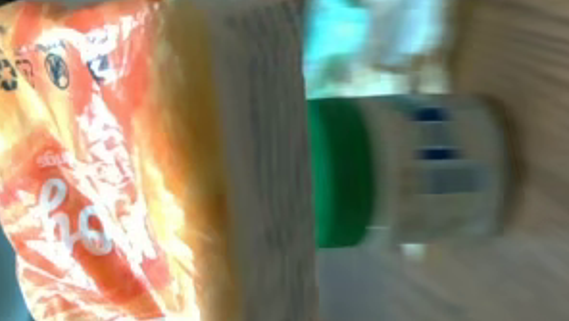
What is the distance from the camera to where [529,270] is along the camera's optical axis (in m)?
0.257

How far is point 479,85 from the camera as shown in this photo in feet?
0.945

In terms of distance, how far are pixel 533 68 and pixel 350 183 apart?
85 mm

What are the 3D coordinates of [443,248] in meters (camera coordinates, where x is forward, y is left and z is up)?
(0.330, -0.082, -0.046)

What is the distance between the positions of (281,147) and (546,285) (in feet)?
0.630

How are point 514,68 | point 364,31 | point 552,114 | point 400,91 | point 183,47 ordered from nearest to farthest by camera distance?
point 183,47 < point 552,114 < point 514,68 < point 400,91 < point 364,31

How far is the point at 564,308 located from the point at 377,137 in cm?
9.4

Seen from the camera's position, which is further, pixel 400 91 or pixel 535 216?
pixel 400 91

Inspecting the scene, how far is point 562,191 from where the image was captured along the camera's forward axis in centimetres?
23.5

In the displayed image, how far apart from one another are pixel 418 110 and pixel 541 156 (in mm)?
50

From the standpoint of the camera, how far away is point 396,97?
0.265m

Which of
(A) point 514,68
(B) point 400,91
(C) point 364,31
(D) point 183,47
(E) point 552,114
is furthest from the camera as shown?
(C) point 364,31

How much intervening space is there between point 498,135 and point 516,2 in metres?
0.054

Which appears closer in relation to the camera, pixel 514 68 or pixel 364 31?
pixel 514 68

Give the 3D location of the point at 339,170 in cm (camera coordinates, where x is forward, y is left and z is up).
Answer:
(24.2, -2.1, -0.4)

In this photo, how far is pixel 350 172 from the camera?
0.243 meters

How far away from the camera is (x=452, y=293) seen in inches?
12.61

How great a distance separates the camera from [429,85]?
318 mm

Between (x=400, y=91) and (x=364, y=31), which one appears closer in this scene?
(x=400, y=91)

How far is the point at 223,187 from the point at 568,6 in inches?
7.71

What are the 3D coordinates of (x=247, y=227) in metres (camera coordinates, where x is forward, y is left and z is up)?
(0.080, 0.005, -0.009)

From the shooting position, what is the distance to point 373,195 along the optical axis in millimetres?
245

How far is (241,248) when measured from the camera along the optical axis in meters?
0.079
